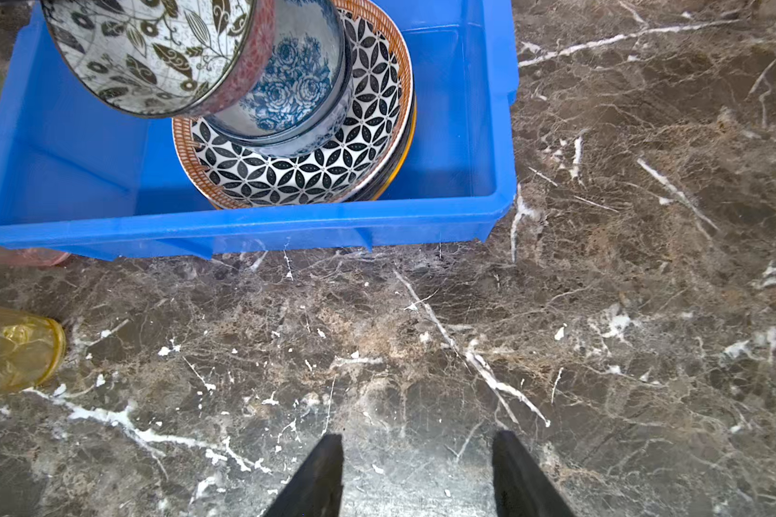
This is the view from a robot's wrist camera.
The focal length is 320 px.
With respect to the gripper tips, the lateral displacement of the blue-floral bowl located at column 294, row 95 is 3.9 inches to the left.
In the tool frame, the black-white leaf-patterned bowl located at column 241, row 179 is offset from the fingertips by 5.8 inches to the left, 1.2 inches up and 8.4 inches forward.
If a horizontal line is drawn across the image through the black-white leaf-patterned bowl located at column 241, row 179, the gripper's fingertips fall below it.
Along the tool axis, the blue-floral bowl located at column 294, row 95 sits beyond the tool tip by 9.1 inches.
